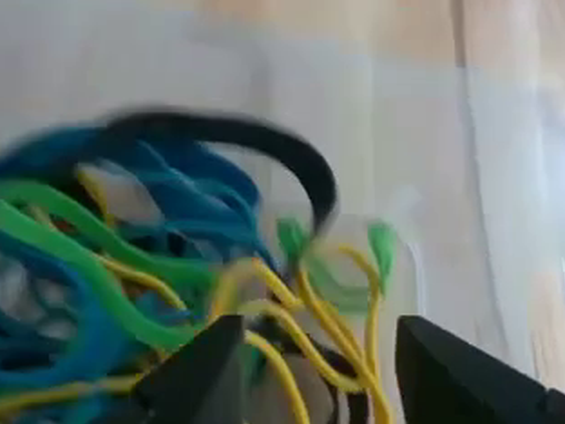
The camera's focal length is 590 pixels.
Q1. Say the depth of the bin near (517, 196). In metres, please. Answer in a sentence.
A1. The distance from the camera to the bin near (517, 196) is 0.263 m.

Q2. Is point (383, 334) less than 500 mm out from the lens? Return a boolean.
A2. true

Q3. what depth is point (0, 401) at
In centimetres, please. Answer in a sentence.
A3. From the viewpoint of this photo, point (0, 401) is 13.9 cm away.

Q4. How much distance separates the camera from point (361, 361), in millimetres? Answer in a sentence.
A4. Point (361, 361) has a depth from the camera of 183 mm.

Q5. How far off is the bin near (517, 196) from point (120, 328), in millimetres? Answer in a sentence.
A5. From point (120, 328) to the bin near (517, 196) it is 190 mm.

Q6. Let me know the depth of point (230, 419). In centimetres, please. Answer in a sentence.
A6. Point (230, 419) lies at roughly 8.3 cm from the camera.

